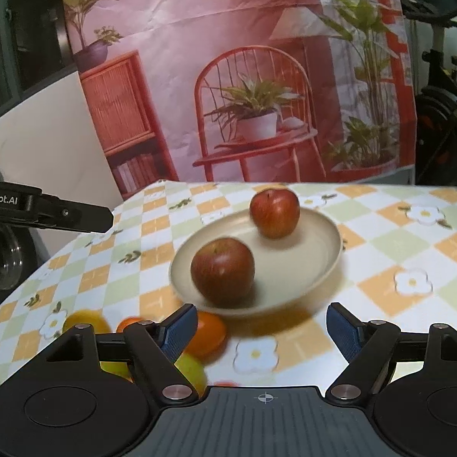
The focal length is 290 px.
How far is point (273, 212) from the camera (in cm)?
32.9
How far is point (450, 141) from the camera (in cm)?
99.7
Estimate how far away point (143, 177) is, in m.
0.885
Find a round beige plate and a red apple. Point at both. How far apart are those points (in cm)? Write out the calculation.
Round beige plate: pixel (293, 264), depth ≈ 31.2 cm
Red apple: pixel (274, 209), depth ≈ 32.9 cm
Gap across the image ≈ 6.5 cm
Depth gap = 32.9 − 31.2 = 1.7 cm
Distance = √(gap across the image² + depth gap²) = √(6.5² + 1.7²) = 6.7 cm
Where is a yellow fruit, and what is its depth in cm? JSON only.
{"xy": [86, 316], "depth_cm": 23.4}
